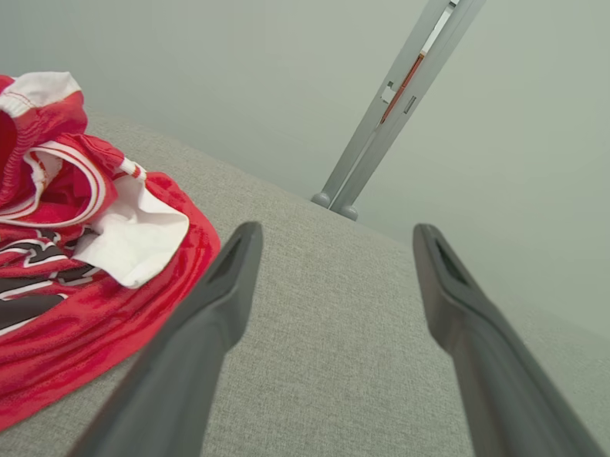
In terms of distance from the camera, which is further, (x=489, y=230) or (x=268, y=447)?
(x=489, y=230)

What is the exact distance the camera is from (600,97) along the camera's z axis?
64.5cm

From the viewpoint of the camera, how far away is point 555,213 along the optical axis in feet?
2.548

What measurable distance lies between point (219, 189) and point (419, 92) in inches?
18.01

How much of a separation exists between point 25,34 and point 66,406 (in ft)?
2.431

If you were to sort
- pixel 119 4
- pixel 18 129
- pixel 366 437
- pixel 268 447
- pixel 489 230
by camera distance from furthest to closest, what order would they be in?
pixel 489 230, pixel 119 4, pixel 366 437, pixel 268 447, pixel 18 129

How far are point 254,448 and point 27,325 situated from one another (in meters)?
0.132

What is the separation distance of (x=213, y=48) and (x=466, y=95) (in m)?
0.465

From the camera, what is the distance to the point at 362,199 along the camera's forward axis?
799 millimetres

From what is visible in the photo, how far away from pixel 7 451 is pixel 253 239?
0.548 feet

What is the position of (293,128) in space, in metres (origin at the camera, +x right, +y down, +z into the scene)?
(-0.022, -0.195, 0.724)

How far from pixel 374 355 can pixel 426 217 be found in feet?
1.827

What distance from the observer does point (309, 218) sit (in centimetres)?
42.9

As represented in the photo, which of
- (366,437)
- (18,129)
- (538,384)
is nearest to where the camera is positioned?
(538,384)

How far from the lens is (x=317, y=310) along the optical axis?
313 millimetres

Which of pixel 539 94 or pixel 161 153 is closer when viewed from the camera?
pixel 161 153

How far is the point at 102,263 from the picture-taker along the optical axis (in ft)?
0.686

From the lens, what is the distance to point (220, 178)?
416 mm

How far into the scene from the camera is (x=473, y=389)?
0.067 m

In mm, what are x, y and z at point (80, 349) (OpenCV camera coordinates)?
(-118, 63, 203)

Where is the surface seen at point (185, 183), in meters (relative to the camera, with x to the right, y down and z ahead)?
(-0.116, -0.044, 0.371)

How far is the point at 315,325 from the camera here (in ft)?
0.979

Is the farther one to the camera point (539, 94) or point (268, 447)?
point (539, 94)
